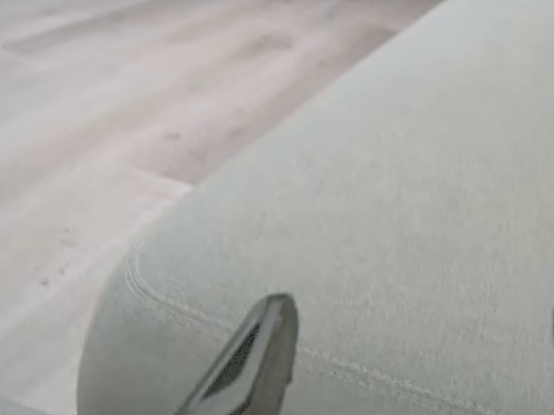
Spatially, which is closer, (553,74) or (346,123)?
(346,123)

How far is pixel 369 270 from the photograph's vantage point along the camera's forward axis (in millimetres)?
424

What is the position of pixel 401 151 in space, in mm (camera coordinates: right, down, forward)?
(108, -49, 554)

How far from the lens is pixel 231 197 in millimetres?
504

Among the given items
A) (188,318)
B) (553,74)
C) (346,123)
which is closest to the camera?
(188,318)

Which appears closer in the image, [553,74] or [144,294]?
[144,294]

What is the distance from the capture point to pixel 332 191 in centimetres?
49.8

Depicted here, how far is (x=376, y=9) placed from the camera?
228.0 centimetres

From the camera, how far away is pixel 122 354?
44.4cm

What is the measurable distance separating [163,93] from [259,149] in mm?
998

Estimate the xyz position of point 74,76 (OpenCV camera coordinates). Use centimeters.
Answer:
(-43.7, -28.6, 157.3)

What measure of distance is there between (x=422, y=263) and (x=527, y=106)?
332 millimetres

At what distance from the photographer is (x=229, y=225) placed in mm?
472

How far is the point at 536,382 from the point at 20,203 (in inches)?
37.80

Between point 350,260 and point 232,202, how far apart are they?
110 millimetres

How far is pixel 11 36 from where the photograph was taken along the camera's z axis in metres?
1.748

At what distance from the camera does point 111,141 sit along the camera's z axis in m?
1.325

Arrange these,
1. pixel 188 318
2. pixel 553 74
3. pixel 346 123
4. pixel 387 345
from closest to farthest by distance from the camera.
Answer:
pixel 387 345 < pixel 188 318 < pixel 346 123 < pixel 553 74

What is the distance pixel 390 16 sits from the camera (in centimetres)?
224.0

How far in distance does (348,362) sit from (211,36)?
1624 millimetres

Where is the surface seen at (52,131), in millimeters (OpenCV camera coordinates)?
(-416, -141, 1348)

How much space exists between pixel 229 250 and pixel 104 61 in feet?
4.347
